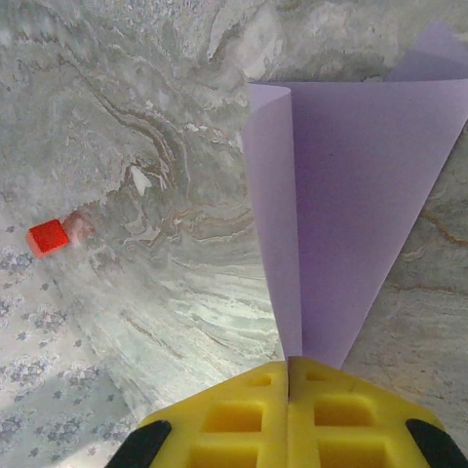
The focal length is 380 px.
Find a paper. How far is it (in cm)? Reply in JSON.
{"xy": [346, 158], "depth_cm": 11.0}
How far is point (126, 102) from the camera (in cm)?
19.8
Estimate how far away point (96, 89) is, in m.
0.215
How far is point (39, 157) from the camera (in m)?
0.364
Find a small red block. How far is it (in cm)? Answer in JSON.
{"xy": [47, 238], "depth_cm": 41.1}
